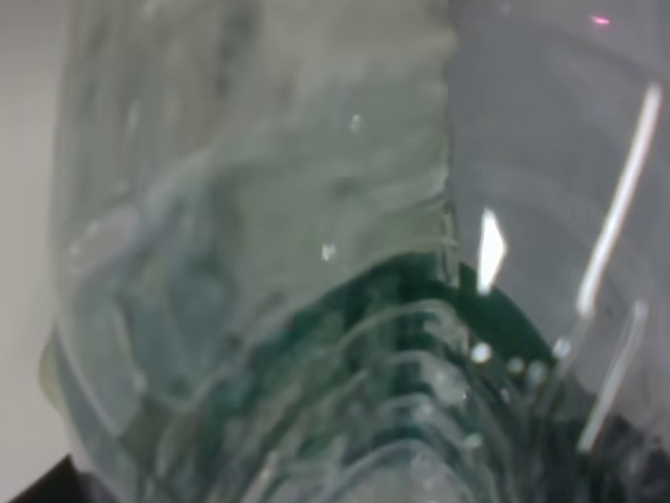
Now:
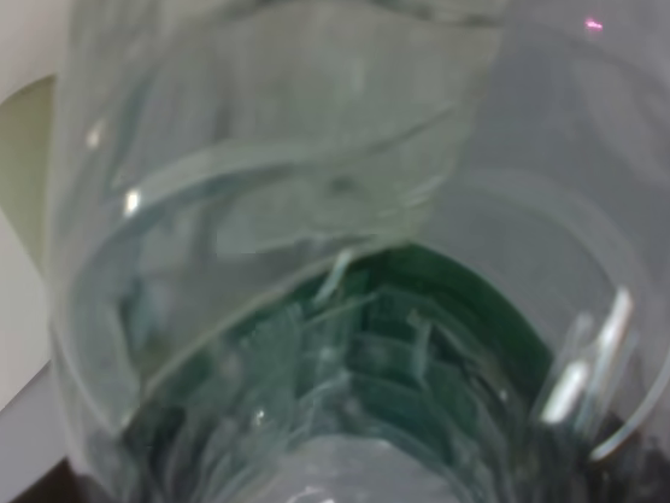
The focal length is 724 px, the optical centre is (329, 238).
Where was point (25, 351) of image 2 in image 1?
out of view
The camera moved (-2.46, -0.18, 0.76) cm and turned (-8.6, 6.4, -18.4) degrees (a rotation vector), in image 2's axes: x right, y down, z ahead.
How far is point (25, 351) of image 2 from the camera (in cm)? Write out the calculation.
In image 1: out of view, so can't triangulate
Depth ~ 36.0 cm
